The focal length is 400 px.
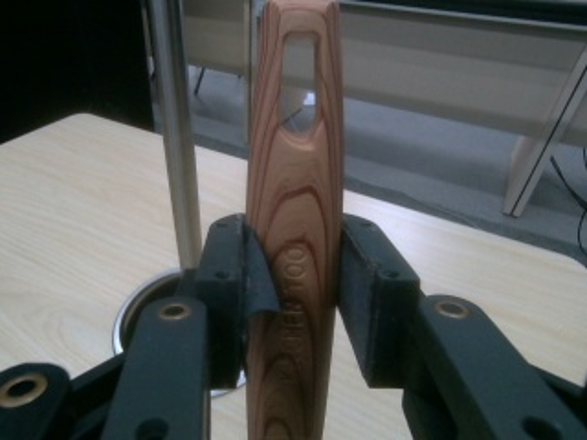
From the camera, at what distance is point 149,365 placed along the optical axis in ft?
0.182

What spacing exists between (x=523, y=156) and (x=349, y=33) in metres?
0.882

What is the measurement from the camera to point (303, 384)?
0.099 m

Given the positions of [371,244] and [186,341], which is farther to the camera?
[371,244]

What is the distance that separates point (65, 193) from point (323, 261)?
47.9 cm

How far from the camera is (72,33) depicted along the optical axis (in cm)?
125.9

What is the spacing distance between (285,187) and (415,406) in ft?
0.164

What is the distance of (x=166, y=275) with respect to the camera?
0.376 metres

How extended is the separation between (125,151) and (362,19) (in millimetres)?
1232

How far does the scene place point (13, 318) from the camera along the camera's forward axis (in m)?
0.327

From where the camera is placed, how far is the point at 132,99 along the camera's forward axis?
155.0 centimetres

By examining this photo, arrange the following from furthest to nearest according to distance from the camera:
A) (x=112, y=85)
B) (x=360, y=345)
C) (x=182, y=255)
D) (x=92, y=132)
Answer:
(x=112, y=85)
(x=92, y=132)
(x=182, y=255)
(x=360, y=345)

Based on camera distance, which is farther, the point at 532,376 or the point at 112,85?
the point at 112,85

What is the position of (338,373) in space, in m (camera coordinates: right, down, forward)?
(0.035, 0.124, 0.326)

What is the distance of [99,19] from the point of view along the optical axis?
131.6cm

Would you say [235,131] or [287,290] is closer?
[287,290]

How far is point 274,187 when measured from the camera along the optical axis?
90mm

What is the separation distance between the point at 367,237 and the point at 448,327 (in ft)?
0.095

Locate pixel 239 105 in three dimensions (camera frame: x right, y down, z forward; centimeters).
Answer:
(-31.6, -66.2, 228.4)

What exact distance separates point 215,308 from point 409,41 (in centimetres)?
161.6

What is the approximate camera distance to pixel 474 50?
143.7 centimetres

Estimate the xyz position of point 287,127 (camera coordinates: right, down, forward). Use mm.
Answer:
(-2, -20, 87)

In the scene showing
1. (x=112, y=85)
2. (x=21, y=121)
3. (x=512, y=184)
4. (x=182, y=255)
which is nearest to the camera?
(x=182, y=255)
